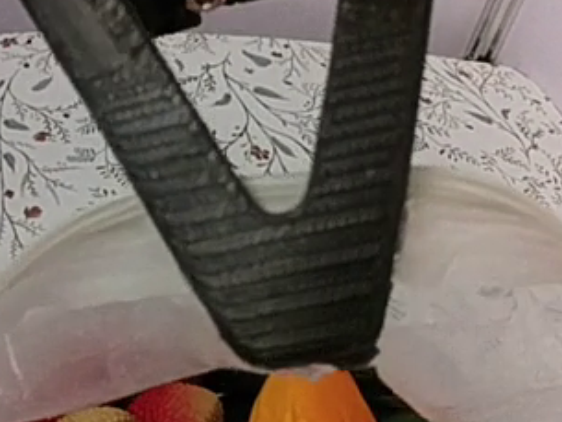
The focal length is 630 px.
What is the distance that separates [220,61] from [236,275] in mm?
534

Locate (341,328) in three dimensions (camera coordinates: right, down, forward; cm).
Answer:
(0.6, 1.2, 6.1)

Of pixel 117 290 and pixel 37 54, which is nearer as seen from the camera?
pixel 117 290

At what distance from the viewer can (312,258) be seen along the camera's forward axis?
6.2cm

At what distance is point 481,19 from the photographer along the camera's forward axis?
76.2 centimetres

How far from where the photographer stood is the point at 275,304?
0.062 m

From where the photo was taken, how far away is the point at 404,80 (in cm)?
6.2

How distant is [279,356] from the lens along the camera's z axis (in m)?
0.062

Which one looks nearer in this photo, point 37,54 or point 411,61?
point 411,61

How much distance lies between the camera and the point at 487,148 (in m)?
0.575

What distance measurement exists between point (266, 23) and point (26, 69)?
11.27 inches

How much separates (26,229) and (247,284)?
35.0 centimetres

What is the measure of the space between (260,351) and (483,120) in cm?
59.9

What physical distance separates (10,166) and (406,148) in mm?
406

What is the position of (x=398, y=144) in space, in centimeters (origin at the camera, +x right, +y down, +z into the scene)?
(1.2, -0.7, 6.2)

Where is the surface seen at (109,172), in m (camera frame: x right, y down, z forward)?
(-0.119, -0.028, 0.428)

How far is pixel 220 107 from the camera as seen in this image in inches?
20.35

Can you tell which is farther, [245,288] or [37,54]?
[37,54]

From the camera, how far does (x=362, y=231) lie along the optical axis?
0.061m

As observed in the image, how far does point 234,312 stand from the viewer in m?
0.062
